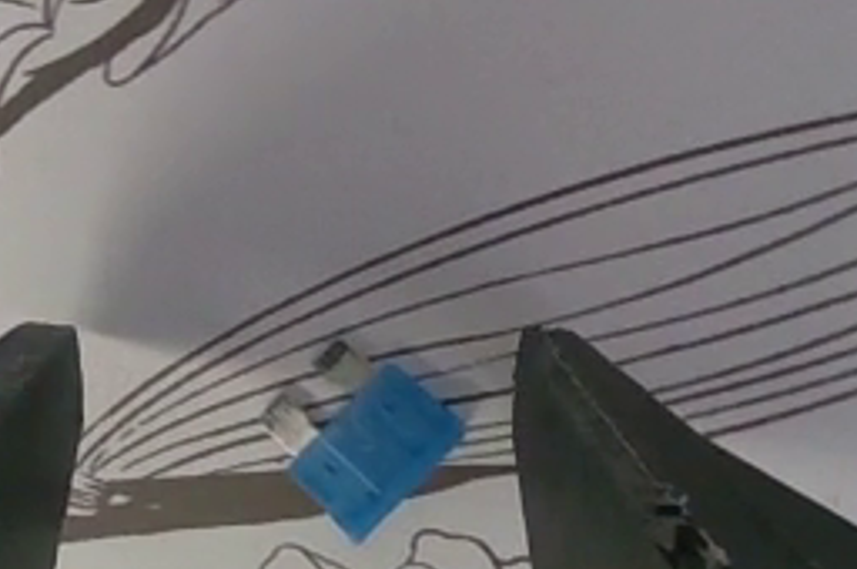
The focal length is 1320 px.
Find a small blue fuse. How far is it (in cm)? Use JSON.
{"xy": [359, 460], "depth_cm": 15.6}
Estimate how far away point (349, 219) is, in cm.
15.5
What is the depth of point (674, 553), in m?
0.09
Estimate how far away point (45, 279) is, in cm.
16.0
